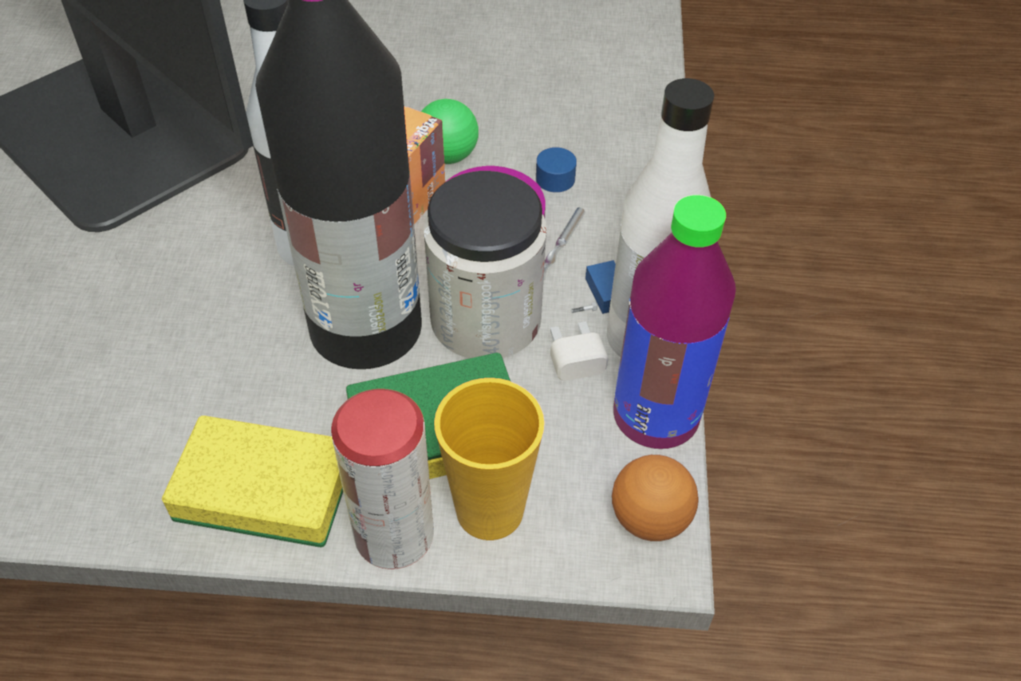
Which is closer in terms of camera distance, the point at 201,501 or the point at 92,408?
the point at 201,501

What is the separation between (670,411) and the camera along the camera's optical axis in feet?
2.292

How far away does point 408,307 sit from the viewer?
0.754 m

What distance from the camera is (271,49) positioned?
1.964 feet

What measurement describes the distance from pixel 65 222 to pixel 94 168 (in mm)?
59

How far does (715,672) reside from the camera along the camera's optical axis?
4.205ft

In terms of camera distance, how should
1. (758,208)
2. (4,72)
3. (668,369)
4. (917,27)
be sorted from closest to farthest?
(668,369) < (4,72) < (758,208) < (917,27)

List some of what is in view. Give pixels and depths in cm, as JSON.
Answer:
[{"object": "charger", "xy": [577, 354], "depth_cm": 75.7}, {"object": "ball", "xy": [455, 127], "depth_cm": 88.1}]

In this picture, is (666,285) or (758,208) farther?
(758,208)

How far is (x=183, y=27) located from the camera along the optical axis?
0.667 meters

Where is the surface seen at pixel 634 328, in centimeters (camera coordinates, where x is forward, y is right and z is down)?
(66.0, 7.9, -0.7)

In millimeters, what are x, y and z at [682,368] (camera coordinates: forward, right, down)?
(661, 110, 18)

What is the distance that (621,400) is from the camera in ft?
2.372

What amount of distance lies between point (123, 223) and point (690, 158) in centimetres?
49.3

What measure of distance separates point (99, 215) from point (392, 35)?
1.164ft

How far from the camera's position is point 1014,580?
1366 millimetres

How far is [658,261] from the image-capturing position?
62.4 centimetres

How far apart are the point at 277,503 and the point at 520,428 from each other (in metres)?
0.166
